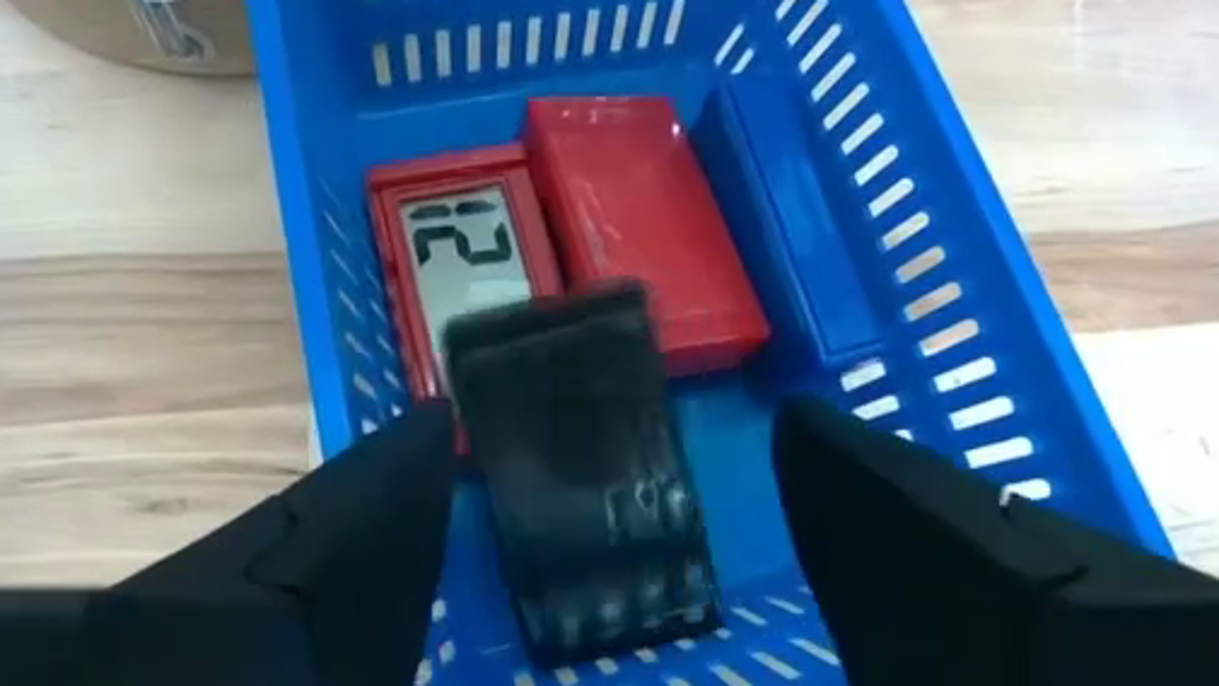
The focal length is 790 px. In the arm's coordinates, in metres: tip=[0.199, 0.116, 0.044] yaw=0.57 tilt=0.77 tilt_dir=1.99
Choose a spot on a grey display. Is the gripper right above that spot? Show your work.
Grey display: at (457, 262)
Spot straight below the gripper: (590, 463)
Offset right in the image ≈ -0.023 m
Offset up in the image ≈ 0.043 m
Image right, in the arm's axes = (cos(yaw), sin(yaw)) = (cos(0.57), sin(0.57)) = (0.842, 0.540)
Image up, in the arm's axes = (-sin(yaw), cos(yaw)) = (-0.540, 0.842)
Move = offset right × image right + offset up × image up = -0.023 × (0.842, 0.540) + 0.043 × (-0.540, 0.842) = (-0.043, 0.024) m
New position = tip + move = (0.199, 0.116) + (-0.043, 0.024) = (0.156, 0.140) m
Length of the move = √((-0.043)² + 0.024²) = 0.049 m
Lined up (within 0.02 m)? 0.049 ≥ 0.02, so no
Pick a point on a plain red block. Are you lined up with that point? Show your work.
Plain red block: at (638, 240)
Spot straight below the gripper: (590, 463)
Offset right in the image ≈ 0.012 m
Offset up in the image ≈ 0.046 m
Image right, in the arm's axes = (cos(yaw), sin(yaw)) = (cos(0.57), sin(0.57)) = (0.842, 0.540)
Image up, in the arm's axes = (-sin(yaw), cos(yaw)) = (-0.540, 0.842)
Move = offset right × image right + offset up × image up = 0.012 × (0.842, 0.540) + 0.046 × (-0.540, 0.842) = (-0.015, 0.045) m
New position = tip + move = (0.199, 0.116) + (-0.015, 0.045) = (0.184, 0.161) m
Length of the move = √((-0.015)² + 0.045²) = 0.047 m
Lined up (within 0.02 m)? 0.047 ≥ 0.02, so no
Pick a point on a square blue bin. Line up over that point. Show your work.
Square blue bin: at (838, 213)
Spot straight below the gripper: (590, 463)
Offset right in the image ≈ 0.052 m
Offset up in the image ≈ 0.051 m
Image right, in the arm's axes = (cos(yaw), sin(yaw)) = (cos(0.57), sin(0.57)) = (0.842, 0.540)
Image up, in the arm's axes = (-sin(yaw), cos(yaw)) = (-0.540, 0.842)
Move = offset right × image right + offset up × image up = 0.052 × (0.842, 0.540) + 0.051 × (-0.540, 0.842) = (0.016, 0.071) m
New position = tip + move = (0.199, 0.116) + (0.016, 0.071) = (0.215, 0.187) m
Length of the move = √(0.016² + 0.071²) = 0.073 m
Lined up to begin with (within 0.02 m)? 0.073 ≥ 0.02, so no
